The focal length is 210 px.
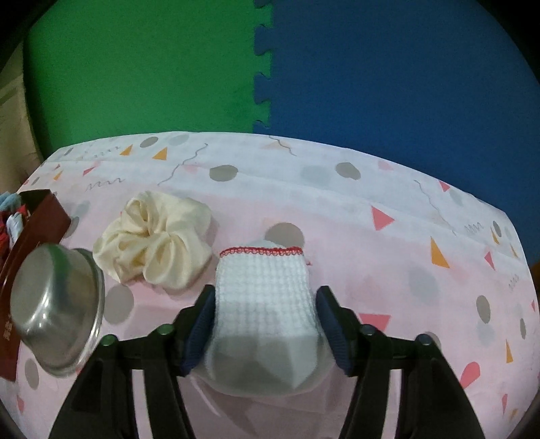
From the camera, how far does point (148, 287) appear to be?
0.417ft

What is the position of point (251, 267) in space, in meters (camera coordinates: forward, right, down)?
(0.112, -0.008, 0.019)

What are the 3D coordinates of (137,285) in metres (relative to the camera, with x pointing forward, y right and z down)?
(0.127, -0.095, 0.038)

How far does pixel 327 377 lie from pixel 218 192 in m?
0.173

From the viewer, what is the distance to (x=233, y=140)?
9.98 inches

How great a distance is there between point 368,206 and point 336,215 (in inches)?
1.57

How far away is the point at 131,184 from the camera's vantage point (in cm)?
20.1

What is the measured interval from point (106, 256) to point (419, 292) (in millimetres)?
241

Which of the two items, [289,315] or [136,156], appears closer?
[289,315]

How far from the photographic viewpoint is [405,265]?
144 millimetres

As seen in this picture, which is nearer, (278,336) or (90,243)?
(278,336)

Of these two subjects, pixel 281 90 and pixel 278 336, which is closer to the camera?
pixel 278 336

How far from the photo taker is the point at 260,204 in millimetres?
180

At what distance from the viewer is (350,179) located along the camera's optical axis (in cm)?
20.7

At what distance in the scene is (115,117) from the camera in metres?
0.278

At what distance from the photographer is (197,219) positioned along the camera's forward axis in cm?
14.0

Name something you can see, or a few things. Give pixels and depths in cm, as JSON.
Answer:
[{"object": "pink patterned cloth", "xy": [337, 209], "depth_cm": 17.9}]

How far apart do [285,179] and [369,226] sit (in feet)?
0.304
